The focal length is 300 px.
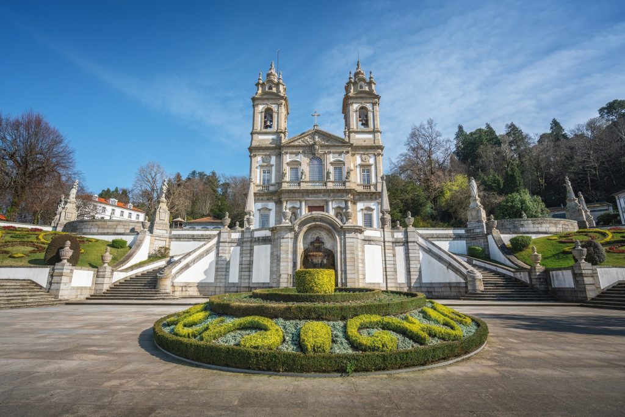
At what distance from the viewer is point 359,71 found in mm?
42000

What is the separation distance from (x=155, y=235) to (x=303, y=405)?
26337mm

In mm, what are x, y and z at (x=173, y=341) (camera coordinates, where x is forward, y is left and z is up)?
(6648, 3081, -2953)

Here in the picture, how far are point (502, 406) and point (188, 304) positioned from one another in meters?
15.2

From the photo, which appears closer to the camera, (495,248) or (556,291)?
(556,291)

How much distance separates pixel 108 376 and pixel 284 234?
47.3ft

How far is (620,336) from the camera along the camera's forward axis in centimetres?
830

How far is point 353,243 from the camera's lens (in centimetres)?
1920

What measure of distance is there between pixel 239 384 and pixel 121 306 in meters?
14.0

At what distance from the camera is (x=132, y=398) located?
4441 mm

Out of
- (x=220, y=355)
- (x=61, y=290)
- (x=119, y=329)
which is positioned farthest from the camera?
(x=61, y=290)

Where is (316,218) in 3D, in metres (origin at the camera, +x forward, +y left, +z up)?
(19.67, -0.26, -0.68)

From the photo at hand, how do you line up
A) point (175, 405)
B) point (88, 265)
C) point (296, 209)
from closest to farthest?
point (175, 405) → point (88, 265) → point (296, 209)

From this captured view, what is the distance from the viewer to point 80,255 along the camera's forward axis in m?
22.8

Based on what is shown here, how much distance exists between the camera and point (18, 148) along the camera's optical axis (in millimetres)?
32562

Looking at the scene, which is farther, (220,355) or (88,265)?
(88,265)

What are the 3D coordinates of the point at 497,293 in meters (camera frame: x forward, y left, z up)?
(18.28, -11.27, -5.18)

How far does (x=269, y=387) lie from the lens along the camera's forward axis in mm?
4902

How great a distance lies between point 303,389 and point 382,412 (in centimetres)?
137

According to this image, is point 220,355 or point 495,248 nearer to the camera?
point 220,355

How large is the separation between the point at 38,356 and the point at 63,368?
4.64ft

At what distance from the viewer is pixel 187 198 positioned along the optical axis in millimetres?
60094

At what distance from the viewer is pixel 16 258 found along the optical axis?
2073cm
